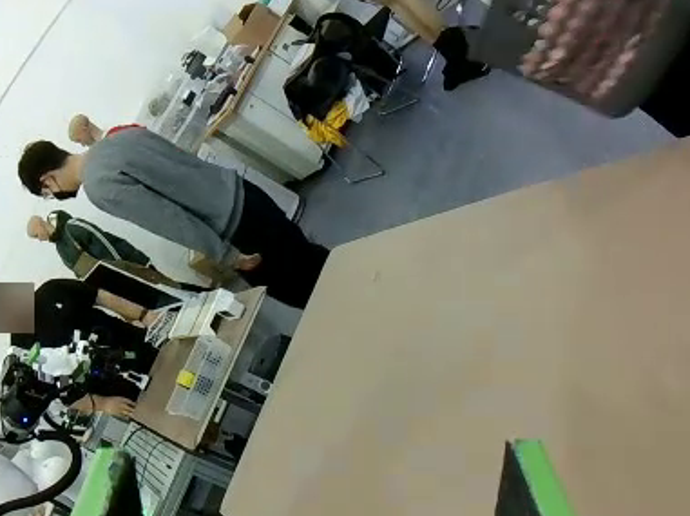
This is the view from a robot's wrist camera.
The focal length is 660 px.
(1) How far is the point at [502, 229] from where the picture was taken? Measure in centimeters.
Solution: 89 centimeters
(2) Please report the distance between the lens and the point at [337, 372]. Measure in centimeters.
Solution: 109 centimeters
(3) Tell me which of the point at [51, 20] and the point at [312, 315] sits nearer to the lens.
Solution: the point at [312, 315]
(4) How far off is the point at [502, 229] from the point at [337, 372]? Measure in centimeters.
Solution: 38 centimeters
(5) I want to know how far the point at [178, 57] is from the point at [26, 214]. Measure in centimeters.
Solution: 155 centimeters
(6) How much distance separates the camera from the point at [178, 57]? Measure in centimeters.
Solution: 442 centimeters
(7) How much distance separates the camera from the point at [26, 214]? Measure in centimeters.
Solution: 380 centimeters
